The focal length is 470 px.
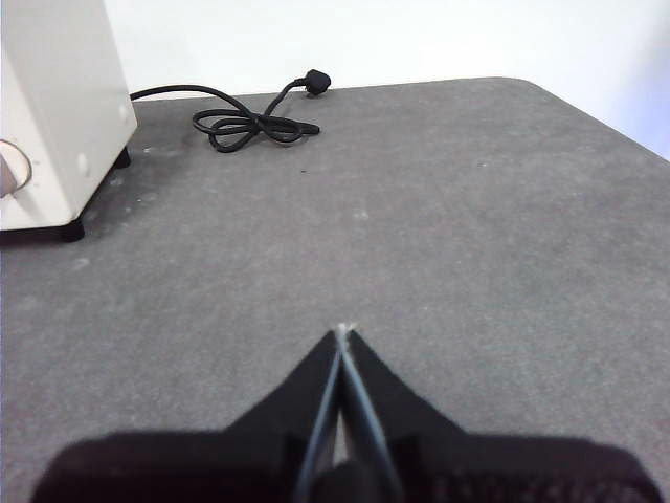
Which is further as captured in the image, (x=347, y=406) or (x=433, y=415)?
(x=347, y=406)

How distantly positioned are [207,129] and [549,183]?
1.211 feet

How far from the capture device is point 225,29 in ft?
2.197

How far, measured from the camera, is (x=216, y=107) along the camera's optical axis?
0.673 metres

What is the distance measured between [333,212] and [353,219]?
0.072 ft

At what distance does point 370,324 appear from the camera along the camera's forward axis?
0.301 metres

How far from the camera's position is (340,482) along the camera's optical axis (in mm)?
89

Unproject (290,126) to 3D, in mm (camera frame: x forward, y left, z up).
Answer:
(565, 63, 148)

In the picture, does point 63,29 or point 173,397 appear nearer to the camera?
point 173,397

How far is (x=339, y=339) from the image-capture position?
0.395 feet

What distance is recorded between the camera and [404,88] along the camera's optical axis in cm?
72.8

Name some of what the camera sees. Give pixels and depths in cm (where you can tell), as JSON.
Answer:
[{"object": "oven", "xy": [52, 105], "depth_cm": 33.6}, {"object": "cord", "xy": [252, 117]}]

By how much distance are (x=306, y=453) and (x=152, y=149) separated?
53.7cm

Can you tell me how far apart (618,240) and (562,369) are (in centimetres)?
15.9

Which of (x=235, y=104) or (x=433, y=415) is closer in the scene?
(x=433, y=415)

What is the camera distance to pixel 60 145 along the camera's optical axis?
0.342 metres

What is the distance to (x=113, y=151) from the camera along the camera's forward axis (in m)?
0.439

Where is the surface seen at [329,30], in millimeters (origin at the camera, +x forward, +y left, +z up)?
(695, 21, 321)
